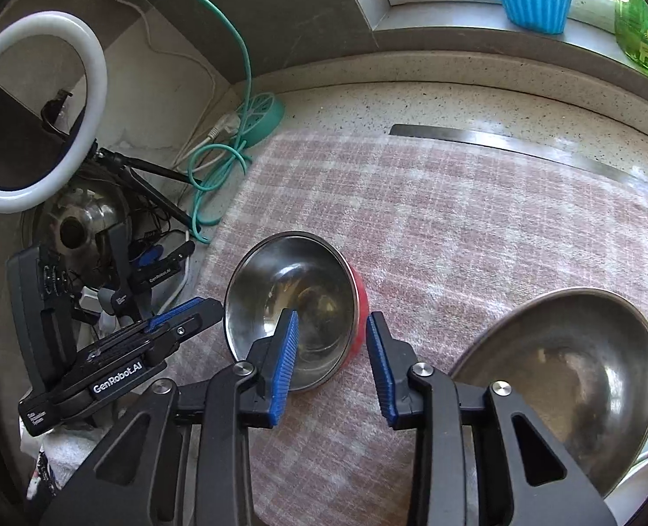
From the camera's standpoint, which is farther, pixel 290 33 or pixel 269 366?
pixel 290 33

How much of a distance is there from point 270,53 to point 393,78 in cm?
22.3

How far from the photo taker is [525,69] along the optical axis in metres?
0.19

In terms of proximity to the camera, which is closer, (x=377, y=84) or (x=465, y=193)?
(x=465, y=193)

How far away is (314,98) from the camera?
0.39 metres

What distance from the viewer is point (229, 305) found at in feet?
0.66

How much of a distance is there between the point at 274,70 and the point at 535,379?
564mm

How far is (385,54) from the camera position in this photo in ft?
0.94

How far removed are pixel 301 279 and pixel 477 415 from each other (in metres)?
0.16

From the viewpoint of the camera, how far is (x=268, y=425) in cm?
6.7

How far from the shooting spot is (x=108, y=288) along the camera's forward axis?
297 mm

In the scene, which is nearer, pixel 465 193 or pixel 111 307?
pixel 465 193

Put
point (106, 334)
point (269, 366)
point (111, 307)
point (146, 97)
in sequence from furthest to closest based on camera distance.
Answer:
point (106, 334) > point (146, 97) > point (111, 307) > point (269, 366)

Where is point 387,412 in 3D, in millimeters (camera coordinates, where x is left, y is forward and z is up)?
(-19, 71, -45)

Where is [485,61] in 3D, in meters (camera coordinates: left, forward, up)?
(-0.198, 0.215, 0.244)

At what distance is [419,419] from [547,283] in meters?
0.16

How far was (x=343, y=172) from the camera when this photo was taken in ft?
0.86

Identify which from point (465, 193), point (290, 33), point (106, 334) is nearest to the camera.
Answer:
point (465, 193)

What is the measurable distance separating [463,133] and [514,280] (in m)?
0.18

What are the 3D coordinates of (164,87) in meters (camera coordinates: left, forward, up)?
(0.308, 0.366, 0.329)

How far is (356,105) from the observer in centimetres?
33.8

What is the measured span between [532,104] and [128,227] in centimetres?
76.7

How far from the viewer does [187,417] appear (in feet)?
0.21
